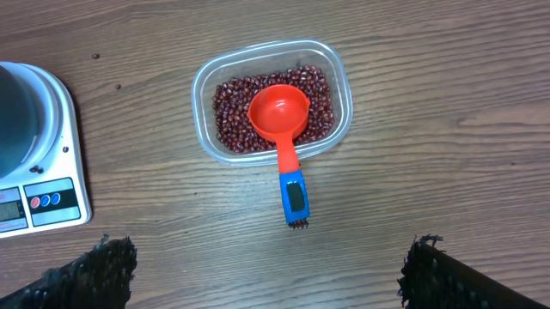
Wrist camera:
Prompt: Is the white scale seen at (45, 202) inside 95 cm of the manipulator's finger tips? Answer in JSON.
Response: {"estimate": true}

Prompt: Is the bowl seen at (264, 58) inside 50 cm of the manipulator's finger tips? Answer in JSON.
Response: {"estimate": true}

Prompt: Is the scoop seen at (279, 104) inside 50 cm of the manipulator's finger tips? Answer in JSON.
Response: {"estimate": true}

